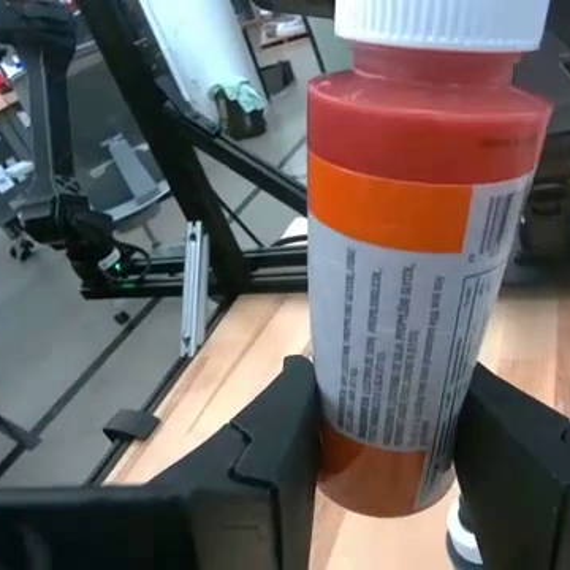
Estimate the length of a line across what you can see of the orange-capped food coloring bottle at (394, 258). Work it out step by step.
Actual size ≈ 2.9 cm
Opposite edges: (309, 258), (509, 258)
Size in pixels = 509 - 309 = 200 px
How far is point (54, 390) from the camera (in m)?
2.11
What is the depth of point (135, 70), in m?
0.49
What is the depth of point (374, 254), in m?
0.07
